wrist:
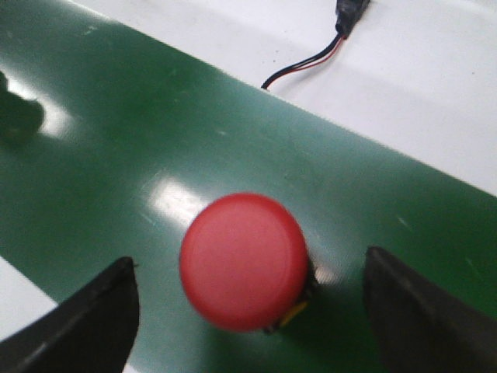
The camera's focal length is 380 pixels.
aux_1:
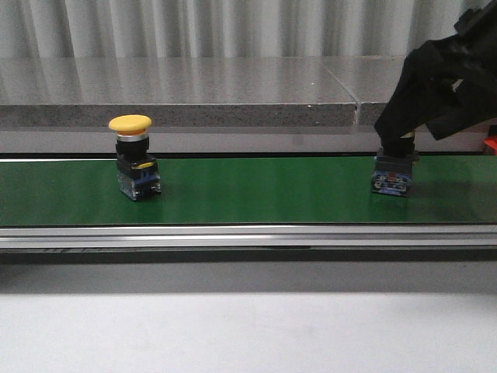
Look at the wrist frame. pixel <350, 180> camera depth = 183 mm
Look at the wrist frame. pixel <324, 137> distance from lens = 191 mm
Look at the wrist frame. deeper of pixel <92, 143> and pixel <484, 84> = pixel <484, 84>
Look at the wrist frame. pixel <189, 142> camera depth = 203 mm
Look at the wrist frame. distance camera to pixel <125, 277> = 101 mm
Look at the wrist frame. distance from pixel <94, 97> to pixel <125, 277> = 151 mm
